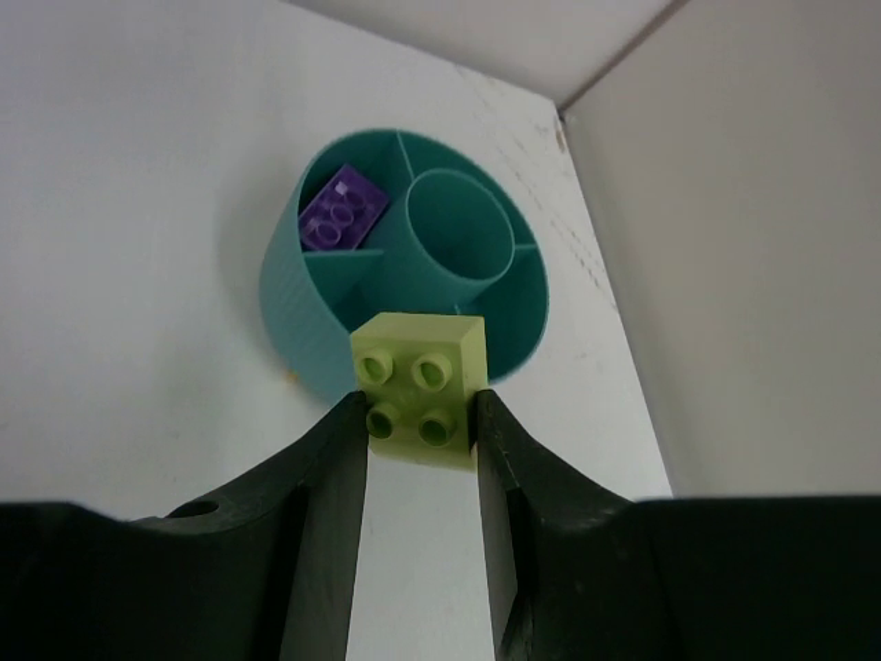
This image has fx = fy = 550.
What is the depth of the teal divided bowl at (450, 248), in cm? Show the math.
Actual size ≈ 15.6 cm
Opposite edges: (261, 277), (535, 243)
Size in pixels = √((535 - 261)² + (277 - 243)²) = 276 px
Depth = focal length × actual size / size in pixels = 550 × 15.6 / 276 = 31.1 cm
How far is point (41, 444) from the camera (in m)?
0.239
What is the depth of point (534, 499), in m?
0.077
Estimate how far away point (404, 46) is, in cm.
47.9
